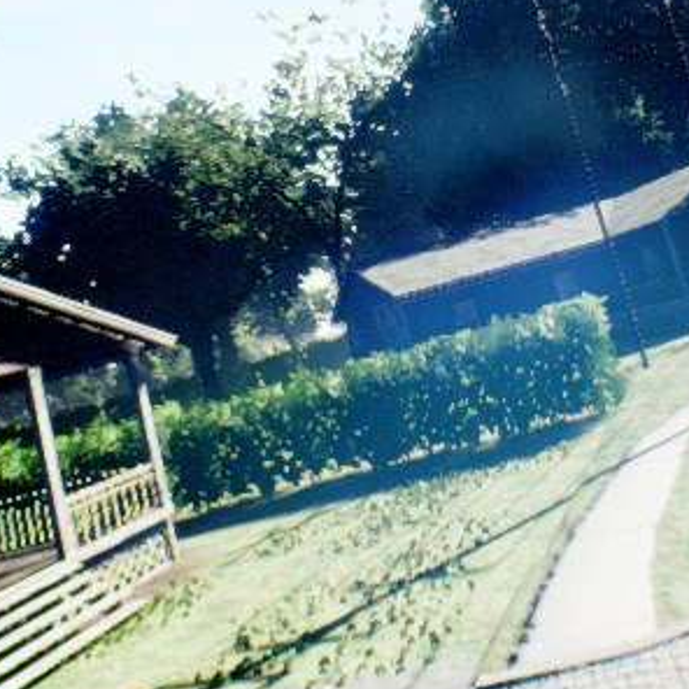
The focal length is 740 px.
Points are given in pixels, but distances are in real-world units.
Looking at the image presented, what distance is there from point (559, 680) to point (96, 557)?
35.8ft

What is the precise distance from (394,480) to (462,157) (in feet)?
102

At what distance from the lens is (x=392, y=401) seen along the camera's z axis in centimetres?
1886

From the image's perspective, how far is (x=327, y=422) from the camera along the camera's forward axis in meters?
19.9

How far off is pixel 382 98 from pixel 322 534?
118 ft

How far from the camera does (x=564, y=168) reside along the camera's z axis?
44.0 meters

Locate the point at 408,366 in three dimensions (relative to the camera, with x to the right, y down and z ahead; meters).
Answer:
(1.69, 0.44, 18.89)

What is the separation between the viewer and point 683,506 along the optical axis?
31.6 feet

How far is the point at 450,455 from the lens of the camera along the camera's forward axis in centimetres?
1885

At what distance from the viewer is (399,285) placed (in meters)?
30.8

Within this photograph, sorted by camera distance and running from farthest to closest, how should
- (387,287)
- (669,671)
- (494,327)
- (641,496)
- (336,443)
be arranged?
(387,287) > (336,443) > (494,327) > (641,496) > (669,671)

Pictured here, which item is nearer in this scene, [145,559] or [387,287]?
[145,559]

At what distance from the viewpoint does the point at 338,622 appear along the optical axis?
34.5ft

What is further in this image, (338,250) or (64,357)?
(338,250)

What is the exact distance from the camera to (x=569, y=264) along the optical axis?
32.7m

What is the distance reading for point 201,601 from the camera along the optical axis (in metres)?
13.8

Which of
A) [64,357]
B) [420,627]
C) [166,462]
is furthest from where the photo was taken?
[166,462]

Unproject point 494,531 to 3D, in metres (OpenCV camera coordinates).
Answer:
(2.36, 2.74, 11.81)

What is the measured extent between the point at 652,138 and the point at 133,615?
38.9 metres

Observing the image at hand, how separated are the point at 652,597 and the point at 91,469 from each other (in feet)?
61.0

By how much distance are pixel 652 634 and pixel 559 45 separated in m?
43.5

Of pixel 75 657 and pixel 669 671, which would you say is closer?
pixel 669 671

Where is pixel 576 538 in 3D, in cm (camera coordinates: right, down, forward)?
(306, 246, 994)
